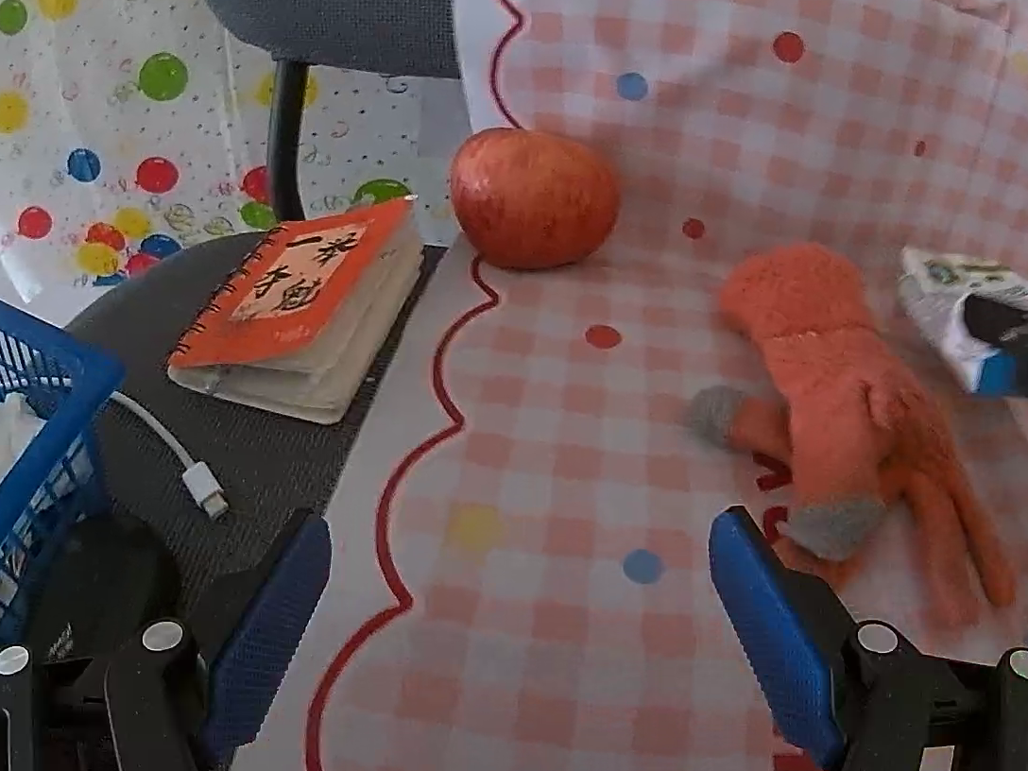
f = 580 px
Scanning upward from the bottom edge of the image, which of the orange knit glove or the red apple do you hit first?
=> the orange knit glove
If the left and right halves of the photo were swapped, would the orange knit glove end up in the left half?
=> yes
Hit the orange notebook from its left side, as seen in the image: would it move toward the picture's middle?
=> yes
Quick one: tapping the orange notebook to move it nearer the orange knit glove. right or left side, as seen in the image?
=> left
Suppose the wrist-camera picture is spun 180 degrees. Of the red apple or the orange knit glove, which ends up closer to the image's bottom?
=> the red apple
